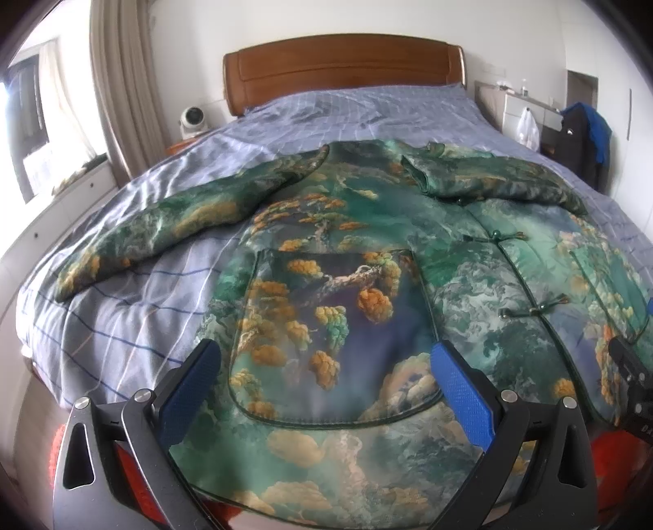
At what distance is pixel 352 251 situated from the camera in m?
0.220

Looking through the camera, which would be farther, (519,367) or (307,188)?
(307,188)

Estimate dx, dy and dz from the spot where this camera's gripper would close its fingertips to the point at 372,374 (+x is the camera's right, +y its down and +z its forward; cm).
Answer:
(2.8, 2.6, 0.6)

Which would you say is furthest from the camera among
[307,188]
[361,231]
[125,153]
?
[125,153]

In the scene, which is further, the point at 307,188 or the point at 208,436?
the point at 307,188

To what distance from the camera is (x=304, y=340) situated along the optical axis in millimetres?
157

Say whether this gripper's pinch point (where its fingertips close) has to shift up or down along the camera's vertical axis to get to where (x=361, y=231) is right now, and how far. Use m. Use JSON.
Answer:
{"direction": "up", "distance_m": 0.074}

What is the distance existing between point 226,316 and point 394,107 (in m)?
1.524

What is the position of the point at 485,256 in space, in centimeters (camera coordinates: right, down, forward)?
(15.2, -1.5, 20.2)

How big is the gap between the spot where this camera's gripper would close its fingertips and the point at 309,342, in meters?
0.029

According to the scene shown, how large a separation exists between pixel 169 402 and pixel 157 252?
272mm

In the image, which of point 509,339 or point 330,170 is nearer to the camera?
point 509,339

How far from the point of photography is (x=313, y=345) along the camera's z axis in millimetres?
154

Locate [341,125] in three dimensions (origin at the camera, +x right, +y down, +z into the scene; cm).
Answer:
(6.5, -57.2, 86.2)

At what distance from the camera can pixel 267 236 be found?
9.53 inches

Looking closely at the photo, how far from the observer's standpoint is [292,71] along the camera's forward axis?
1413 mm

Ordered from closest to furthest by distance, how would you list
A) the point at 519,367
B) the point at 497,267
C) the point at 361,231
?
1. the point at 519,367
2. the point at 497,267
3. the point at 361,231

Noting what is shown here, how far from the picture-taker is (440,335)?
15.1 centimetres

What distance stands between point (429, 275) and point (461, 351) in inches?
2.85

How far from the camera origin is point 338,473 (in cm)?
9.7

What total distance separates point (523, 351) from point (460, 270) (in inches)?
3.60

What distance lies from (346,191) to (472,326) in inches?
8.78

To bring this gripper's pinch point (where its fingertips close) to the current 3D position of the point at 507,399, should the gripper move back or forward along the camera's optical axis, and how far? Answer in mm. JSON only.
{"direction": "back", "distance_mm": 71}

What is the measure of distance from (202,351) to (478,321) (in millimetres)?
171

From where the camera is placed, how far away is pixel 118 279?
0.256 metres

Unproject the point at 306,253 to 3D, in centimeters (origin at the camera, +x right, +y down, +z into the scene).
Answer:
(-1.6, -1.6, 22.1)

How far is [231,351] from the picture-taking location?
0.504 feet
